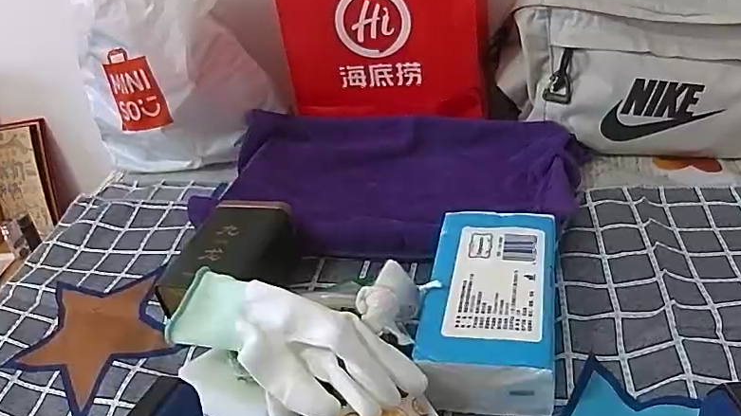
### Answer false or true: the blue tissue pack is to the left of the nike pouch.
true

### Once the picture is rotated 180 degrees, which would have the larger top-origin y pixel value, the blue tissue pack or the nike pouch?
the nike pouch

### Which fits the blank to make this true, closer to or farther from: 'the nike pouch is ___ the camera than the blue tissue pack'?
farther from

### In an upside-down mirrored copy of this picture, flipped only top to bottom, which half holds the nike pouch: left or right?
right

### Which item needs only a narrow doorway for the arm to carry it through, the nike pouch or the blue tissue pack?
the blue tissue pack

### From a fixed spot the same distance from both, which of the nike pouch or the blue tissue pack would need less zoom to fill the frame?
the nike pouch

